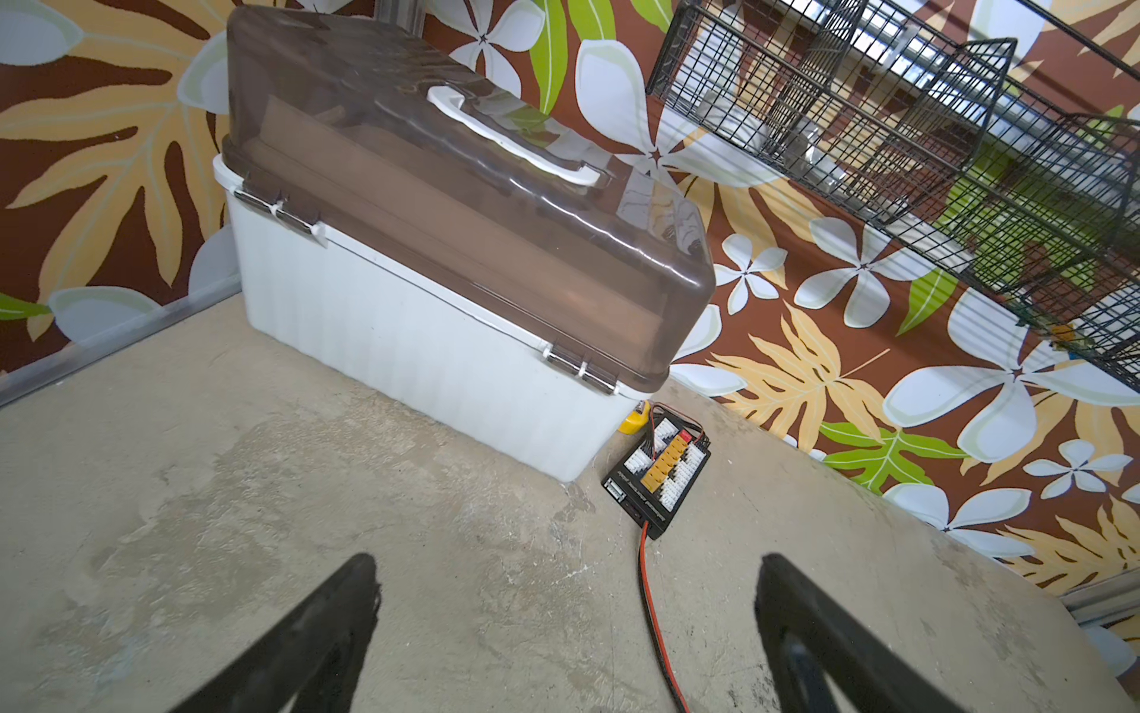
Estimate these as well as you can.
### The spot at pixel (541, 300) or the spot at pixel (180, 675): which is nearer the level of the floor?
the spot at pixel (180, 675)

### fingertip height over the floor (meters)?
~0.201 metres

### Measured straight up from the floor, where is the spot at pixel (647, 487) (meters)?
~0.016 metres

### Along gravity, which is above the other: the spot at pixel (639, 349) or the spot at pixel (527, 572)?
the spot at pixel (639, 349)

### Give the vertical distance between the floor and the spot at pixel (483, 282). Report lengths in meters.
~0.149 metres

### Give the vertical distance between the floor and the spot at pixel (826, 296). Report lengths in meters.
~0.179 metres

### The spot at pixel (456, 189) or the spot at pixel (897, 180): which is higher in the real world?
the spot at pixel (897, 180)

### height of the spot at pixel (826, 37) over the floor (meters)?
~0.366 metres

